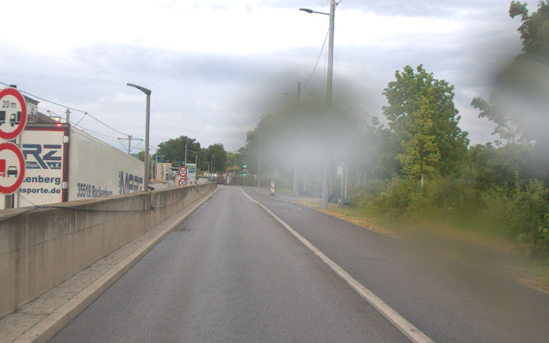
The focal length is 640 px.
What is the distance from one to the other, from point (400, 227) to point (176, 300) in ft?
45.5

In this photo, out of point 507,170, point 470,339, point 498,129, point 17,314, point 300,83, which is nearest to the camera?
point 470,339

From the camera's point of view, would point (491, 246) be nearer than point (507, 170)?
Yes

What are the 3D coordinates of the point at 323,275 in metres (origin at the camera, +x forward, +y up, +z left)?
(10.46, -1.61, -0.79)

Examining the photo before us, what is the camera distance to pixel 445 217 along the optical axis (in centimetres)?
2175

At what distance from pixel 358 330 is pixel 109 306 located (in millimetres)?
2945

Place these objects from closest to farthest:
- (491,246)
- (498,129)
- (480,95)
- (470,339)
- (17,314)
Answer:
1. (470,339)
2. (17,314)
3. (491,246)
4. (480,95)
5. (498,129)

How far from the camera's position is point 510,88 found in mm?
22076

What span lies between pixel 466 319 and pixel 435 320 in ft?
1.09

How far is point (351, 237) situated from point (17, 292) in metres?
11.4

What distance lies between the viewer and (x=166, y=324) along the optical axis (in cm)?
663

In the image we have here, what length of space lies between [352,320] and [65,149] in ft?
31.8

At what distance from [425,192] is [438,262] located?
42.1ft

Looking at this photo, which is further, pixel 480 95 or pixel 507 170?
pixel 507 170

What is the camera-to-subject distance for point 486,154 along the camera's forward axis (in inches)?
1069

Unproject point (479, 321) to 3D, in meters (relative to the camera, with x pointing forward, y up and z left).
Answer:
(6.87, -1.51, -2.17)

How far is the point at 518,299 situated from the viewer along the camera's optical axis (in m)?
8.23

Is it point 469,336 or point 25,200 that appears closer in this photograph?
point 469,336

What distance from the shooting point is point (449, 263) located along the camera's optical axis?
11.7 meters

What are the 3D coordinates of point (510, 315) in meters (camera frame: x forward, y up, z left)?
(7.20, -1.52, -2.61)

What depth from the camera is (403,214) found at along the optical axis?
23.8 meters

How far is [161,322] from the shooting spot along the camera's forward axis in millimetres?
6785

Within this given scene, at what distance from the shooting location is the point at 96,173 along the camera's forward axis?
1802 centimetres
